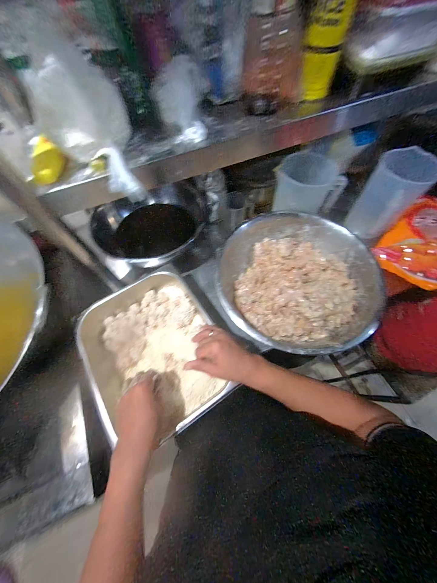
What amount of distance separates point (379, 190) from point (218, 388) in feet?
2.038

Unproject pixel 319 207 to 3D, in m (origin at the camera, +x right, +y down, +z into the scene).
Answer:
(0.283, -0.236, 0.575)

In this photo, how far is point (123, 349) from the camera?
48.5cm

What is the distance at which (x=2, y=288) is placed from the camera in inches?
23.06

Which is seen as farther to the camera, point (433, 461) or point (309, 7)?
point (309, 7)

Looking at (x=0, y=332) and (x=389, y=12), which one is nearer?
(x=389, y=12)

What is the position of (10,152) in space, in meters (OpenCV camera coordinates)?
(-0.478, -0.319, 0.471)

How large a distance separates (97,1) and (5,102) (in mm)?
267

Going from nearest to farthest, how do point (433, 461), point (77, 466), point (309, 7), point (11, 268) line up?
point (433, 461), point (309, 7), point (77, 466), point (11, 268)

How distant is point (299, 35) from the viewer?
1.096 feet

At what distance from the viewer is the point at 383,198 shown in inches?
20.46

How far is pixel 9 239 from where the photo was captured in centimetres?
53.5

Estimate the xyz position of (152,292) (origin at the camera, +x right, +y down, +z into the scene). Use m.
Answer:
(-0.169, 0.003, 0.527)

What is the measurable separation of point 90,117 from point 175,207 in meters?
0.348

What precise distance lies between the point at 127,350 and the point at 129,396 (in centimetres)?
17.7

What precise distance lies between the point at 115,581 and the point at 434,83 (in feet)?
3.255

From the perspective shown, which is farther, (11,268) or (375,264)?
(11,268)

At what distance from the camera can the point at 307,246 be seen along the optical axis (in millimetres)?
547

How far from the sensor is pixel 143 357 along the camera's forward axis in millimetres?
484

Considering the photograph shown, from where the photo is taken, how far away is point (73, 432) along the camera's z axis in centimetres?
47.5

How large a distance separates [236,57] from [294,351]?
0.533 meters

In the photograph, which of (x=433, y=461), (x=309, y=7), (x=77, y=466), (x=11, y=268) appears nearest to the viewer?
(x=433, y=461)

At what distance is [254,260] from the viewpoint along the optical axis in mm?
560
